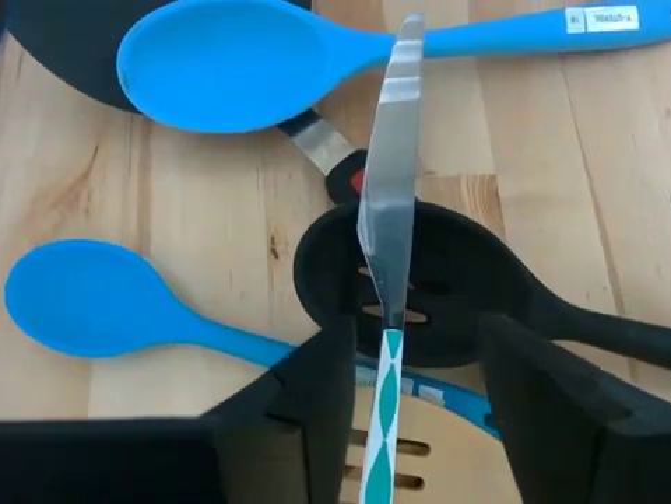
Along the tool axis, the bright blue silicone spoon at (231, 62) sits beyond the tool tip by 0.11 meters.
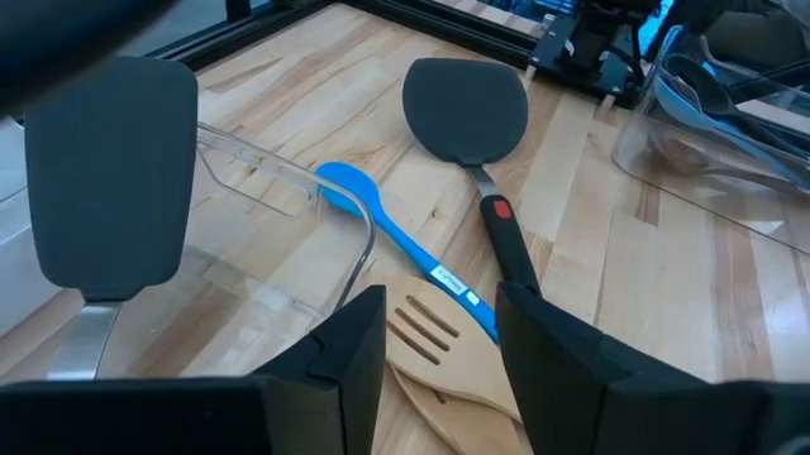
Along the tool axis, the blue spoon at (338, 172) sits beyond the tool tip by 0.25 meters.
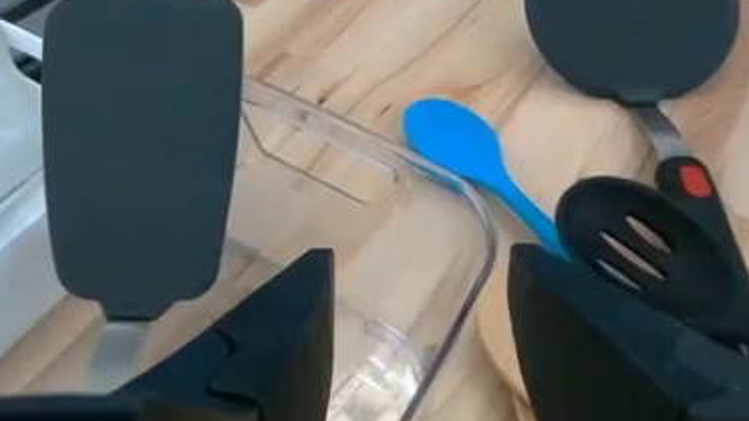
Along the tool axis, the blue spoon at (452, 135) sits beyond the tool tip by 0.24 meters.
